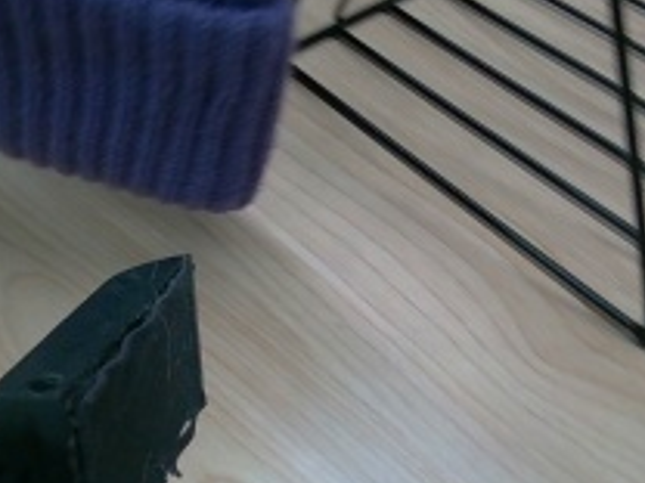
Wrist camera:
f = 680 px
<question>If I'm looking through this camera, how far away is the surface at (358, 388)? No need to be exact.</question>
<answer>20 centimeters</answer>
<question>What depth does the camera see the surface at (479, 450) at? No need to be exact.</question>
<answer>18 centimeters</answer>
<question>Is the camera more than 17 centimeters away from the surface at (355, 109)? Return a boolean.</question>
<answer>true</answer>
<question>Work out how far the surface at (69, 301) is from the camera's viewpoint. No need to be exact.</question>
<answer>22 centimeters</answer>
